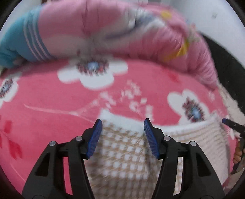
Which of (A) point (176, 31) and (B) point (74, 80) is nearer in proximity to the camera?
(B) point (74, 80)

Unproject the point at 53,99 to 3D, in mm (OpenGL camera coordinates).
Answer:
(-182, -7, -198)

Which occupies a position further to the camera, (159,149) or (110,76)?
(110,76)

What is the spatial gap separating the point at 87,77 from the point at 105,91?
8.1 centimetres

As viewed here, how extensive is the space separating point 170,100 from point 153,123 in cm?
12.0

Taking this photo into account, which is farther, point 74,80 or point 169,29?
point 169,29

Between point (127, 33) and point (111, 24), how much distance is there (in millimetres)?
71

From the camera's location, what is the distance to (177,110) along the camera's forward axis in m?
0.26

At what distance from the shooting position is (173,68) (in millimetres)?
431

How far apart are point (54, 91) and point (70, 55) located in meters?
0.18

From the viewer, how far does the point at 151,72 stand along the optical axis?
359 millimetres

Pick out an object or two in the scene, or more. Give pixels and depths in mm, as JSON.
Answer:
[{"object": "rolled pink quilt", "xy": [107, 30], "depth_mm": 279}, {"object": "pink flowered bedspread", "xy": [46, 94], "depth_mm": 200}]

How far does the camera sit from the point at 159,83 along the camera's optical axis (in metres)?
0.32

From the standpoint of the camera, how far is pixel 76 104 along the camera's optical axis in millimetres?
208

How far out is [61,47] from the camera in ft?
0.83

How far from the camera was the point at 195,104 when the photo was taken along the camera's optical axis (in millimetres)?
303

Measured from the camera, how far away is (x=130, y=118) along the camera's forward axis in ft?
0.70

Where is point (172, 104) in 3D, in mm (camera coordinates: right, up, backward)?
(156, -24, -270)
